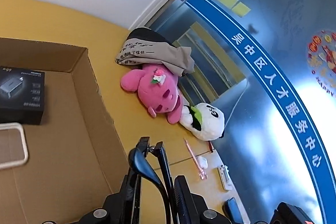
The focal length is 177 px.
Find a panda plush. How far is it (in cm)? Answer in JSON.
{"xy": [207, 120], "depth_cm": 62.2}
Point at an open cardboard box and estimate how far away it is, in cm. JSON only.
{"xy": [105, 114], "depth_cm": 31.3}
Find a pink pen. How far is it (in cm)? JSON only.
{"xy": [195, 159], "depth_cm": 58.7}
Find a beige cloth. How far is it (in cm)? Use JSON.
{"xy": [156, 51], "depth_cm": 56.7}
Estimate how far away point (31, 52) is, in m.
0.274
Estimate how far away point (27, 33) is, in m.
0.358
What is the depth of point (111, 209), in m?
0.083
